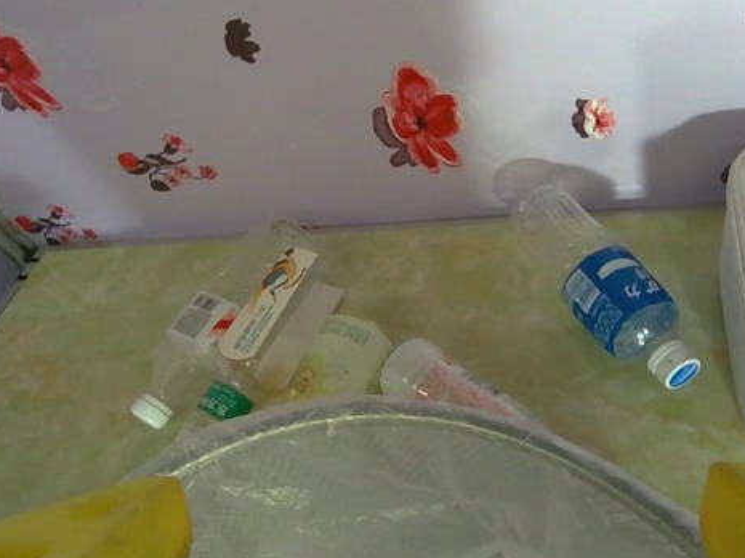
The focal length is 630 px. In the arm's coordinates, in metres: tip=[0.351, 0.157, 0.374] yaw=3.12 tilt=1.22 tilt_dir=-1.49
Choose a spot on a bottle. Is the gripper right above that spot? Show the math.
Bottle: at (611, 291)
Going straight down, the gripper lands: below the image
Gap right in the image ≈ 0.057 m
Gap up in the image ≈ 0.269 m
Image right, in the arm's axes = (cos(yaw), sin(yaw)) = (cos(3.12), sin(3.12)) = (-1.000, 0.022)
Image up, in the arm's axes = (-sin(yaw), cos(yaw)) = (-0.022, -1.000)
Move = gap right * image right + gap up * image up = 0.057 * (-1.000, 0.022) + 0.269 * (-0.022, -1.000) = (-0.063, -0.268) m
Target = tip + move = (0.351, 0.157) + (-0.063, -0.268) = (0.288, -0.111) m
Distance to move = sqrt((-0.063)^2 + (-0.268)^2) = 0.275 m
Lined up (within 0.02 m)? 0.275 >= 0.02, so no
